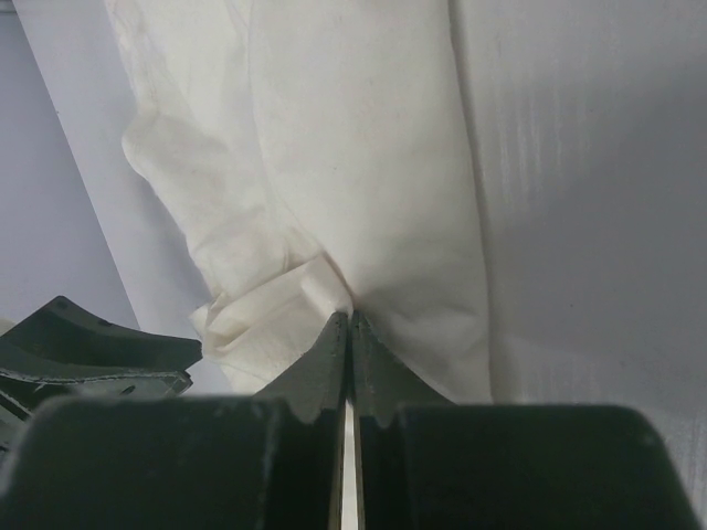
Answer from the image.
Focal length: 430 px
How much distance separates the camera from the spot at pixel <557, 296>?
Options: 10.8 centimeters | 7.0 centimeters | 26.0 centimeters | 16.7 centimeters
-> 10.8 centimeters
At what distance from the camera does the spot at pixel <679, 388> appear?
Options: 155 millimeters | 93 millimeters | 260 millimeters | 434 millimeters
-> 93 millimeters
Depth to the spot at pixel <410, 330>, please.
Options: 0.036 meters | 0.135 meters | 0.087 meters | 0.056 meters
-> 0.135 meters
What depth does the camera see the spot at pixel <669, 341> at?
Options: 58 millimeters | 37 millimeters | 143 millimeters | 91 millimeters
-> 91 millimeters
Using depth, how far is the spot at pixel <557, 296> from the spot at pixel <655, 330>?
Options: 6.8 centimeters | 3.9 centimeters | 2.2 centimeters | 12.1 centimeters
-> 2.2 centimeters
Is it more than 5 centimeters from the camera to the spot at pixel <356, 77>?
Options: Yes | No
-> Yes
